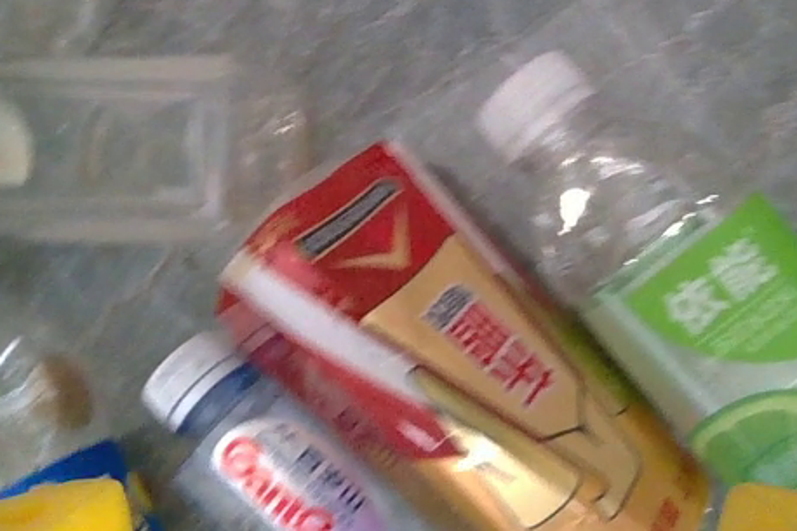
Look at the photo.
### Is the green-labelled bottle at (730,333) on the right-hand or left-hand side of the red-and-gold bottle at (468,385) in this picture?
right

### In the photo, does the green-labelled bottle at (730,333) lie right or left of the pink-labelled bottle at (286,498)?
right

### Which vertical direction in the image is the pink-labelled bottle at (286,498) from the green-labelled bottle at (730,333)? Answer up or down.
down

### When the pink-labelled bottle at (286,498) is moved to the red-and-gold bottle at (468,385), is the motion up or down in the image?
up

